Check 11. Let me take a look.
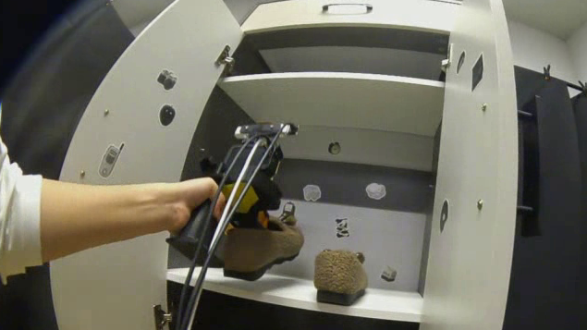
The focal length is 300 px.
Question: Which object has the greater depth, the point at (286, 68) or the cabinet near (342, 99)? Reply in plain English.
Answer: The point at (286, 68) is more distant.

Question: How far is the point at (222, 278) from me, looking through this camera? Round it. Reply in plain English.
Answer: About 21in.

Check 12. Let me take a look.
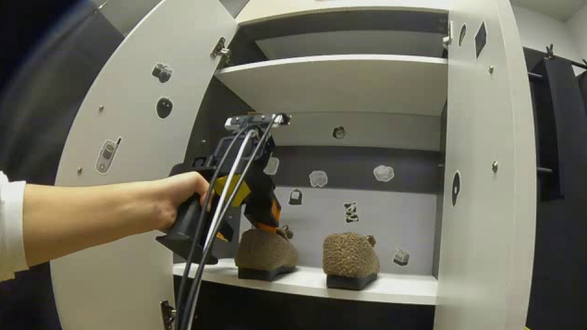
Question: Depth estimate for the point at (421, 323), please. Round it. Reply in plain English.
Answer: 22in from the camera.

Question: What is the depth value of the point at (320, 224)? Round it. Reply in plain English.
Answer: It's 29in away.

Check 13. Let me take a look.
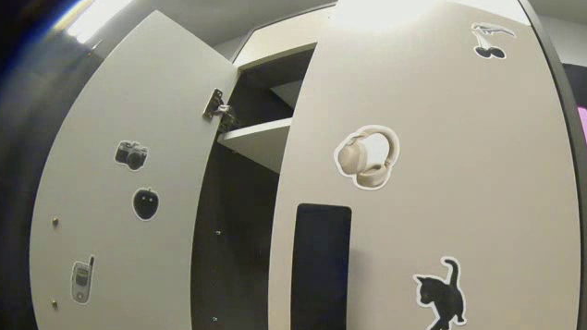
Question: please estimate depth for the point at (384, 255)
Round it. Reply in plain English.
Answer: Looks like 8in.

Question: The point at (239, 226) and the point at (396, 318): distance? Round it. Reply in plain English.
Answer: Just about 16in.

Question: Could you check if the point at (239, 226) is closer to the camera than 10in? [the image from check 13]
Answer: no

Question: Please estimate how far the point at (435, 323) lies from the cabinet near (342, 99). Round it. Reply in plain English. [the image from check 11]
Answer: Roughly 22in in a straight line.

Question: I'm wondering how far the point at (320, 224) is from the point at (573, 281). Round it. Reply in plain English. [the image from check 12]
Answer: Somewhere around 34in.

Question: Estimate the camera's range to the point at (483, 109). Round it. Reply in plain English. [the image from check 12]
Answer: That's 9in.

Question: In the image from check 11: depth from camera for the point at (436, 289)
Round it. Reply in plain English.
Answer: The point at (436, 289) sits about 11in away.

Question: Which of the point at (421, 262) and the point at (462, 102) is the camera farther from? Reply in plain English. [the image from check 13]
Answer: The point at (462, 102), it's more distant.

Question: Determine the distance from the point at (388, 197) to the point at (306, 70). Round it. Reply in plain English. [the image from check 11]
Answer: Roughly 19in in a straight line.

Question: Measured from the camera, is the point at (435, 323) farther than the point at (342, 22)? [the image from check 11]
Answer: no

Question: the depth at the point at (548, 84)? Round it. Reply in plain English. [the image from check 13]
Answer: About 8in from the camera.

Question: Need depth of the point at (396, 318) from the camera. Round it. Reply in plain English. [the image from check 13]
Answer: The point at (396, 318) sits about 7in away.

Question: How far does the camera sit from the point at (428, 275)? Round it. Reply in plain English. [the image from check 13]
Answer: Roughly 7in.

